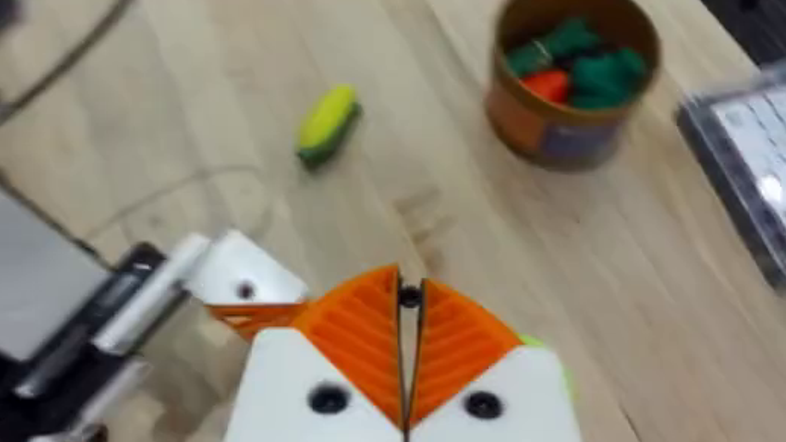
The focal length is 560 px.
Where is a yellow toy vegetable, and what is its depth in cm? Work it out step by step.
Position in the image: (326, 126)
Endpoints: (310, 114), (343, 137)
Size in pixels = √((343 − 310)² + (137 − 114)²) = 40 px
Real size ≈ 3.5 cm
Depth = focal length × real size ÷ size in pixels = 560 × 3.5 ÷ 40 = 49.0 cm
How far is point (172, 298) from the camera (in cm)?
28.8
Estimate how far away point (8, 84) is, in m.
0.542
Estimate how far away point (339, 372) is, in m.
0.145
